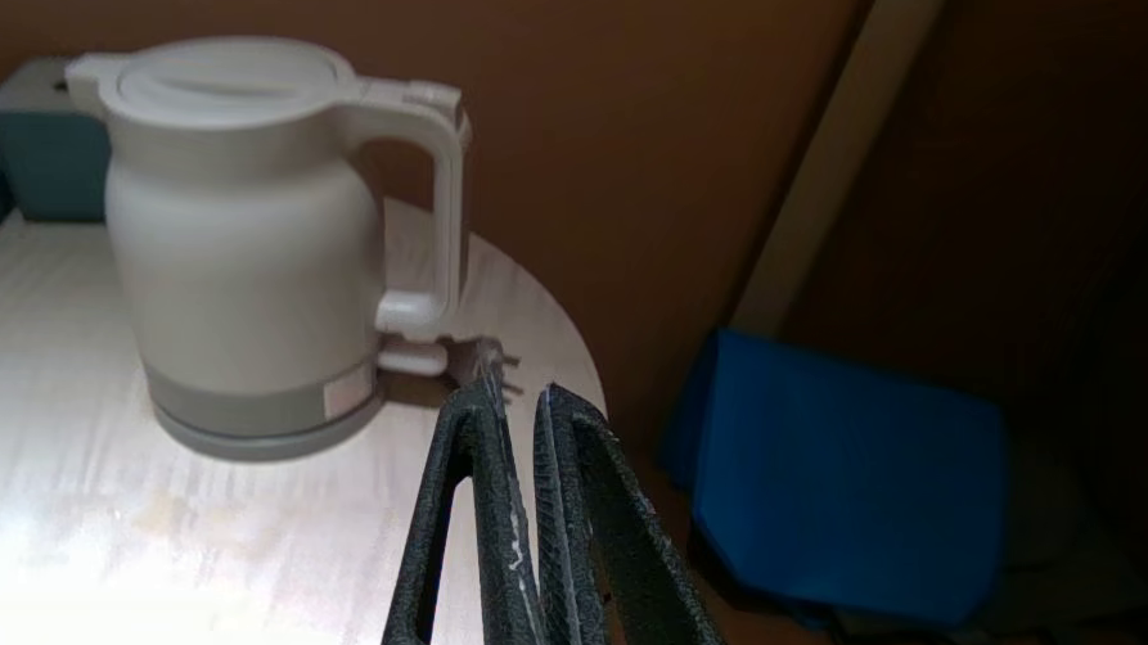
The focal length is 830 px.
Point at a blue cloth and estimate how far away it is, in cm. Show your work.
Pixel: (765, 437)
Edge pixels: (804, 601), (867, 369)
Span in pixels = √((867 - 804)² + (601 - 369)²) = 240 px
Actual span ≈ 21.9 cm
Depth = focal length × actual span / span in pixels = 830 × 21.9 / 240 = 75.7 cm
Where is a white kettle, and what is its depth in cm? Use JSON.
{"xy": [183, 97], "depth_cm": 33.5}
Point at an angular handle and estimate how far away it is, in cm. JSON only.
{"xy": [412, 112], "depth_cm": 34.5}
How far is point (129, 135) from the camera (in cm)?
33.3
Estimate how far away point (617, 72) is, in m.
0.658
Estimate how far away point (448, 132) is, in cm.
34.9
